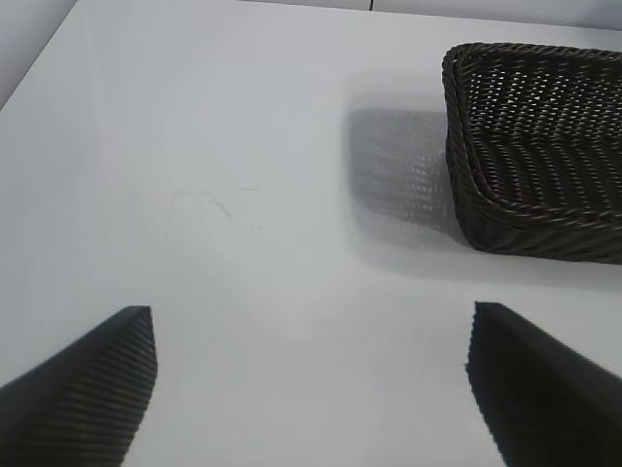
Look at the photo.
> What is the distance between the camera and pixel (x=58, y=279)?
15.2 inches
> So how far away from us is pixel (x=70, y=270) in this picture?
15.4 inches
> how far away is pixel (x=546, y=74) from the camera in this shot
18.4 inches
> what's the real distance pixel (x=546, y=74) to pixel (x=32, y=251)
18.5 inches
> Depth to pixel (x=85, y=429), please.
3.4 inches
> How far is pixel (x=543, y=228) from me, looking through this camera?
13.9 inches
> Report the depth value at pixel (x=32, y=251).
15.7 inches
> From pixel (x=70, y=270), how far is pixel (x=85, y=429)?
13.4 inches
